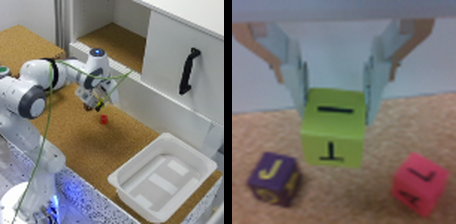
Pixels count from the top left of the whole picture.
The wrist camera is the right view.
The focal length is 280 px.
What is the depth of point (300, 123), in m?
0.34
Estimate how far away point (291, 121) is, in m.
0.34
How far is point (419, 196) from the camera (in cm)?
23.3
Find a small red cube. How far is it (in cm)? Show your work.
Location: (417, 177)
Endpoints: (406, 202), (431, 164)
Span in the image = sqrt((431 - 406)^2 + (202 - 164)^2) = 45 px
Actual span: about 4.0 cm
Distance = focal length * actual span / span in the image = 280 * 4.0 / 45 = 24.9 cm
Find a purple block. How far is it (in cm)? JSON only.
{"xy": [275, 174], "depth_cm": 25.0}
